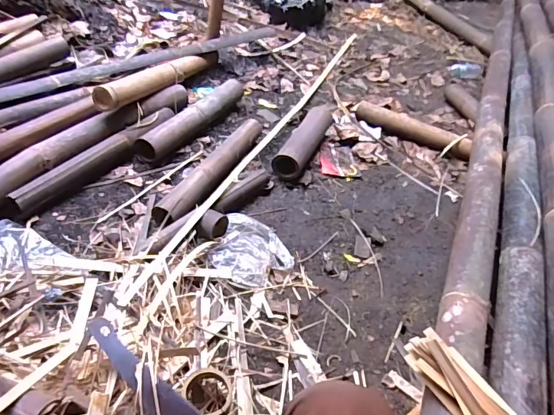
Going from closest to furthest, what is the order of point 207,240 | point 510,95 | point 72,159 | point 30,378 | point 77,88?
point 30,378
point 207,240
point 72,159
point 77,88
point 510,95

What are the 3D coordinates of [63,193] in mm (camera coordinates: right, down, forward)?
(-526, -34, 1043)

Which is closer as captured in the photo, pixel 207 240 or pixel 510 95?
pixel 207 240

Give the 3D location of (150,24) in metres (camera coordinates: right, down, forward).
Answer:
(-0.512, -0.735, 1.765)

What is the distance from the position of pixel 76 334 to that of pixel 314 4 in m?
1.80

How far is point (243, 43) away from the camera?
1.74m

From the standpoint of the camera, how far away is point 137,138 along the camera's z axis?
47.35 inches

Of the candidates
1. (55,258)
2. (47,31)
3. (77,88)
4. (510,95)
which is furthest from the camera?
(510,95)

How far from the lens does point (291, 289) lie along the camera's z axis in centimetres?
95.3

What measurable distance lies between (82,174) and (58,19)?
666mm

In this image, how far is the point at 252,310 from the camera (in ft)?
2.91

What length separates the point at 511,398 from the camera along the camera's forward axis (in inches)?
26.95

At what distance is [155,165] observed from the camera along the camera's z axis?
3.899 ft

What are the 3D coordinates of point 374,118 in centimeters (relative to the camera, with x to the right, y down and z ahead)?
(32.4, -29.7, 149.1)

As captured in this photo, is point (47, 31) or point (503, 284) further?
point (47, 31)

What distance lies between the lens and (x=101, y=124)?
115.9cm

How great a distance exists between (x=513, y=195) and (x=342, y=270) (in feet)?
1.55

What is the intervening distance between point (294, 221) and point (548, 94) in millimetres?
916

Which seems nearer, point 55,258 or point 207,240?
point 55,258

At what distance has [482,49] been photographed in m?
2.30

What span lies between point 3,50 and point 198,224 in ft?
2.64

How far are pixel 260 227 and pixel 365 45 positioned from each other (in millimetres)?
1375

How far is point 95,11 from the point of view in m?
1.64
